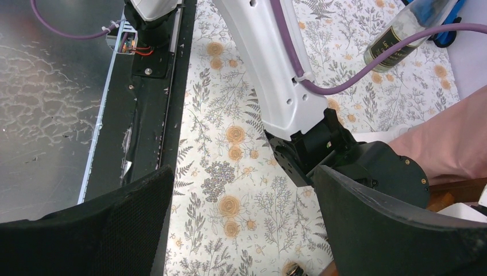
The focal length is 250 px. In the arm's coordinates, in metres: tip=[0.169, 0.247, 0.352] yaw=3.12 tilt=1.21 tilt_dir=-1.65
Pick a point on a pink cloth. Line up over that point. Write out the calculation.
Pink cloth: pixel (443, 144)
Where the gripper would land: (219, 209)
Offset right in the picture ≈ 0.328 m
Offset up in the picture ≈ 0.084 m
Picture right, in the arm's axes = (cos(yaw), sin(yaw)) = (cos(3.12), sin(3.12)) = (-1.000, 0.022)
Picture up, in the arm's axes = (-sin(yaw), cos(yaw)) = (-0.022, -1.000)
Move = offset right * picture right + offset up * picture up = 0.328 * (-1.000, 0.022) + 0.084 * (-0.022, -1.000) = (-0.330, -0.077) m
New position = tip + move = (0.169, 0.247) + (-0.330, -0.077) = (-0.161, 0.170) m
Distance to move = sqrt((-0.330)^2 + (-0.077)^2) = 0.339 m
Already lined up (within 0.02 m)? 0.339 >= 0.02, so no
